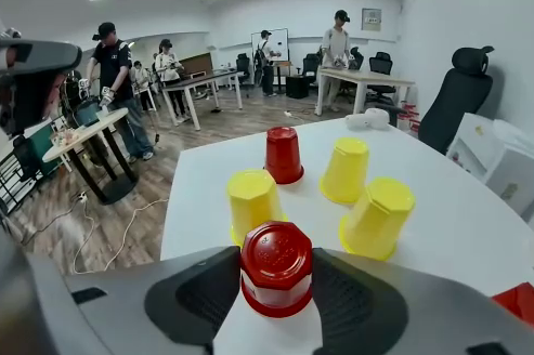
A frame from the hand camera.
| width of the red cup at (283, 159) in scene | 0.052 m |
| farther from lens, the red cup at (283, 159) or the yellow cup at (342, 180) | The red cup |
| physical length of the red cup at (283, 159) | 0.089 m |
